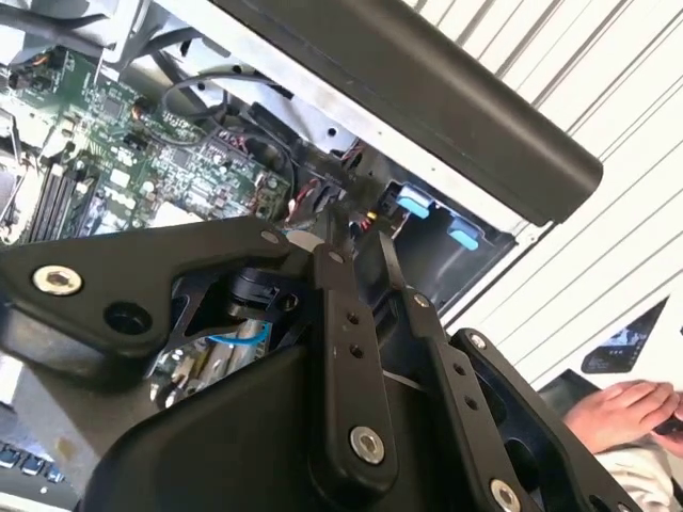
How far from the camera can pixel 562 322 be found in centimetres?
44.6

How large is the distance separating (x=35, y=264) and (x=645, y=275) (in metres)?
0.491

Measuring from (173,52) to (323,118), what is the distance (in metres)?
0.087

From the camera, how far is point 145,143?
1.090 ft

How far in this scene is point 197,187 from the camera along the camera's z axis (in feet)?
1.151

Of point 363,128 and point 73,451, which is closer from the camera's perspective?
point 73,451

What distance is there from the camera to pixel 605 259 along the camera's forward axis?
15.74 inches

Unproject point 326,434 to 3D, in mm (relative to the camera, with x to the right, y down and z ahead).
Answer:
(-2, 28, 64)

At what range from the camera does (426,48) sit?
161 millimetres

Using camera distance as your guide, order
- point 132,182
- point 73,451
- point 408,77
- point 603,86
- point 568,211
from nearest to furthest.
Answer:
point 73,451
point 408,77
point 568,211
point 603,86
point 132,182

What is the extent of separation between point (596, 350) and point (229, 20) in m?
0.651

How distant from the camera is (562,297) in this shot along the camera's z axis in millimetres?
426

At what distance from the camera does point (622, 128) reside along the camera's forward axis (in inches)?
12.93

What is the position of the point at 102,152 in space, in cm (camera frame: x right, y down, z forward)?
(-19.1, -8.2, 33.7)

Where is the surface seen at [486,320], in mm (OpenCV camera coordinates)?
(154, 70, 445)

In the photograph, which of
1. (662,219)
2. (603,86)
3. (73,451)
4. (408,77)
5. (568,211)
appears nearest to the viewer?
(73,451)

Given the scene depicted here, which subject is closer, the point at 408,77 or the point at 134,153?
the point at 408,77

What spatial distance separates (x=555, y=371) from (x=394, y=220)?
388 millimetres

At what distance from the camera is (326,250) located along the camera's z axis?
126mm

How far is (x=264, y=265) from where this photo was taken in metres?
0.107

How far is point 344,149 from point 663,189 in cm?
29.4

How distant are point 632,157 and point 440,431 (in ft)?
1.178

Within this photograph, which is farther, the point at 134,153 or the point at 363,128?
the point at 134,153
